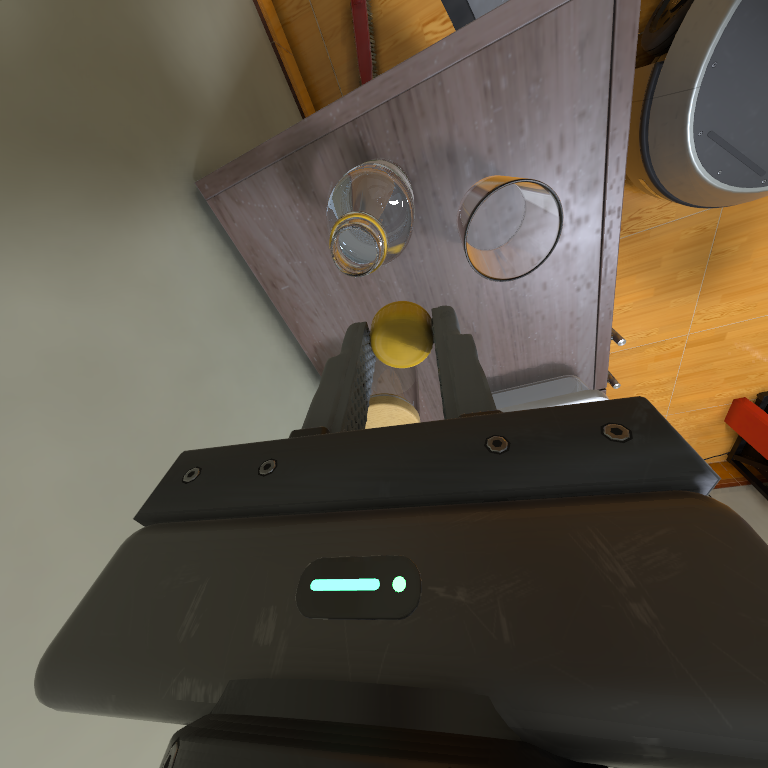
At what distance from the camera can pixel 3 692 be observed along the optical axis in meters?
0.138

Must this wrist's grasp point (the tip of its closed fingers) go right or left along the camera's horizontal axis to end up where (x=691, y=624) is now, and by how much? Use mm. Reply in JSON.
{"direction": "right", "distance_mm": 25}

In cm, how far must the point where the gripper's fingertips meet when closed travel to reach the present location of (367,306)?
26.3

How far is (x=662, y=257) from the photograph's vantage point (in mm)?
1047

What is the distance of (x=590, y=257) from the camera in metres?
0.343

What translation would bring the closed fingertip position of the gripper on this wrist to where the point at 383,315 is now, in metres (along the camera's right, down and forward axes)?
(-0.010, -0.005, -0.015)

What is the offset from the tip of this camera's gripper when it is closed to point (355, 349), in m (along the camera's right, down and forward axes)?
(-0.022, 0.011, -0.023)

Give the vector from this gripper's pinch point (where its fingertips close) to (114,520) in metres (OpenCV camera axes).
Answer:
(-0.184, 0.115, 0.042)

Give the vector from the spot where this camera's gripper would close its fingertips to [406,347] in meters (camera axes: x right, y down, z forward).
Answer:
(0.001, 0.009, -0.009)

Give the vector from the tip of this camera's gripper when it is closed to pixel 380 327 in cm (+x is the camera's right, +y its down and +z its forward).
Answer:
(-1.1, 0.1, -1.5)

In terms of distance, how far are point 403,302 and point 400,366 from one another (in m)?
0.031

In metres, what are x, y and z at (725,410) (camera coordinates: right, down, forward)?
(1.688, 0.131, 1.465)

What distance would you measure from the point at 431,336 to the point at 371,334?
0.092 ft

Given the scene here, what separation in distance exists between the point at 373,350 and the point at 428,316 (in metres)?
0.031

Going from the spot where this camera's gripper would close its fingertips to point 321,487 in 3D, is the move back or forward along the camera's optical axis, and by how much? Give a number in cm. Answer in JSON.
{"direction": "back", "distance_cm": 9.0}

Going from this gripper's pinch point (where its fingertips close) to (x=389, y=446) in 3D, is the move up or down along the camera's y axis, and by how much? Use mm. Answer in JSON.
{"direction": "down", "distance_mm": 40}

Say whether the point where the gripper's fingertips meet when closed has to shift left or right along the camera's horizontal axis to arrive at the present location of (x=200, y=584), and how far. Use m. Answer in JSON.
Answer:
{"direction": "left", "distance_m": 0.040}

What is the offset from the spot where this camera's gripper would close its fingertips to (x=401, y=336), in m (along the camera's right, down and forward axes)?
(-0.001, 0.004, -0.012)

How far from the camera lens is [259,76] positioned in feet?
1.891

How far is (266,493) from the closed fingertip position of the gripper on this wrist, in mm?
106
